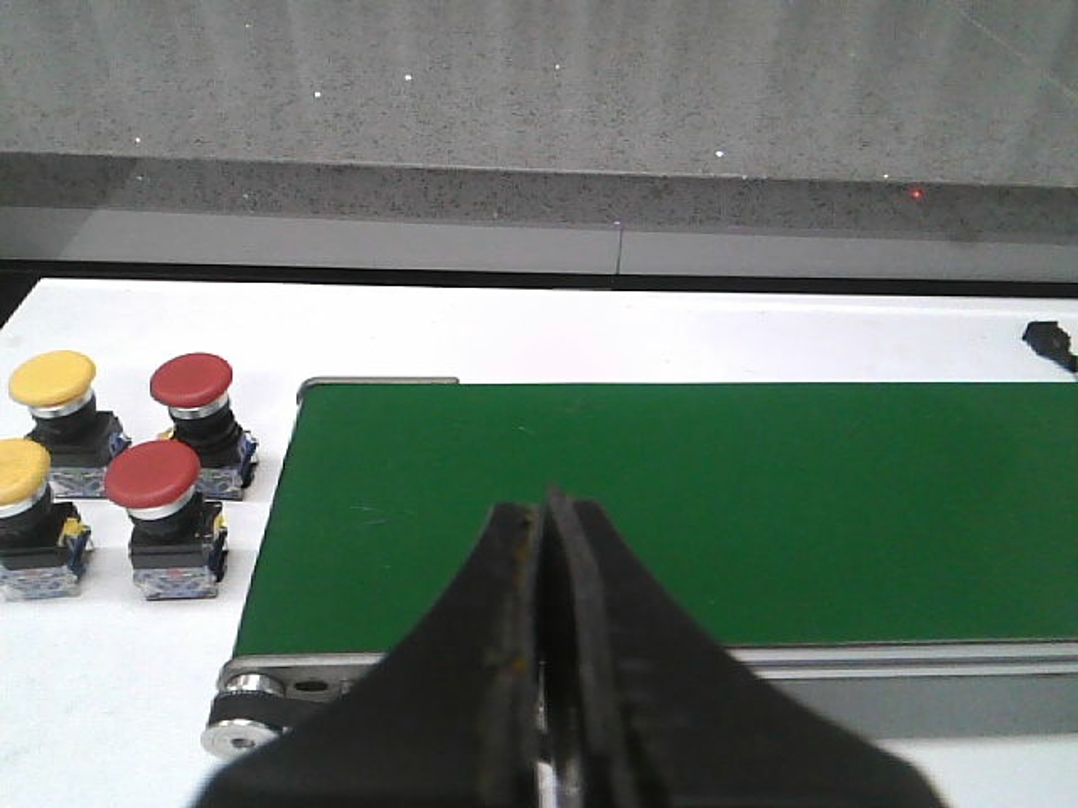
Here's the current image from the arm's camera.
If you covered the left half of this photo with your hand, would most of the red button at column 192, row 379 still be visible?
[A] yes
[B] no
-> B
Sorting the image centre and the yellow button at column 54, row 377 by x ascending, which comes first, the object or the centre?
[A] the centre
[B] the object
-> B
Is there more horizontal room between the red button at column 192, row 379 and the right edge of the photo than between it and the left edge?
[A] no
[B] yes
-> B
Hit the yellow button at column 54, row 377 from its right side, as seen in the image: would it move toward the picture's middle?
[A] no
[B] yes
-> A
